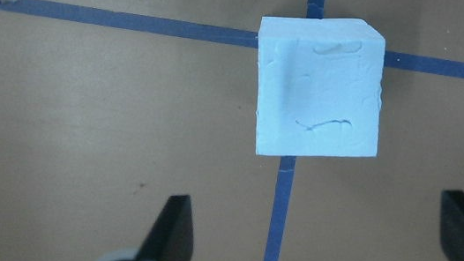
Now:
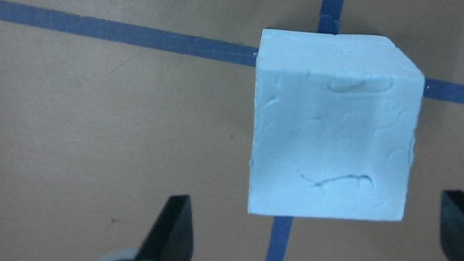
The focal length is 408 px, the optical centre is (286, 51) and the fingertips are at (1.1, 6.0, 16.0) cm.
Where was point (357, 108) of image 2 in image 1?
[336, 65]
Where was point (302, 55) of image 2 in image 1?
[293, 30]
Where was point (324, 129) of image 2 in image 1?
[311, 84]
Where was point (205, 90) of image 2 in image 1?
[217, 69]
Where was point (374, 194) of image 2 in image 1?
[353, 135]
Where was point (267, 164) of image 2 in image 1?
[270, 113]
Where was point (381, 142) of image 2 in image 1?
[356, 92]
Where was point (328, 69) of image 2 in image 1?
[313, 37]
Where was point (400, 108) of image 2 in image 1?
[369, 64]
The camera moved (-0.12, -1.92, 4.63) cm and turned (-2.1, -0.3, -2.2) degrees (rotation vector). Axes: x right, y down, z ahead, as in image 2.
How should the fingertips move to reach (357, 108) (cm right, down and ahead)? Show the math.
Same point in image 1: (336, 65)
Lens distortion: small
Corrected for the turn = (336, 65) rotated by (2.1, 0.3, 2.2) degrees = (338, 52)
Parallax in y = 52 - 108 = -56 px
Pixels from centre = 52 - 51 = 1 px
Depth = (focal length * move down - pixels from centre * move ahead) / parallax = (408 * (-1.92) - 1 * 4.63) / (-56) = (-783.36 - 4.63) / (-56) = -787.99 / (-56) = 14.1 cm
Right of the camera = (x - centre x) * depth / focal length = (357 - 286) * 14.1 / 408 = 2.5 cm
Down from the camera = (y - centre y) * depth / focal length = (108 - 51) * 14.1 / 408 = 2.0 cm
Offset = (right, down, depth) - fingertips = (2.5, 2.0, 14.1) - (1.1, 6.0, 16.0) = (1.4, -4.0, -1.9) cm
Between the fingers? no
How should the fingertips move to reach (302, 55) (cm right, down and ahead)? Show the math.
Same point in image 1: (293, 30)
Lens distortion: small
Corrected for the turn = (293, 30) rotated by (2.1, 0.3, 2.2) degrees = (296, 15)
Parallax in y = 15 - 55 = -40 px
Pixels from centre = 15 - 51 = -36 px
Depth = (focal length * move down - pixels from centre * move ahead) / parallax = (408 * (-1.92) - (-36) * 4.63) / (-40) = (-783.36 - (-166.68)) / (-40) = -616.68 / (-40) = 15.4 cm
Right of the camera = (x - centre x) * depth / focal length = (302 - 286) * 15.4 / 408 = 0.6 cm
Down from the camera = (y - centre y) * depth / focal length = (55 - 51) * 15.4 / 408 = 0.2 cm
Offset = (right, down, depth) - fingertips = (0.6, 0.2, 15.4) - (1.1, 6.0, 16.0) = (-0.5, -5.8, -0.6) cm
Between the fingers? no
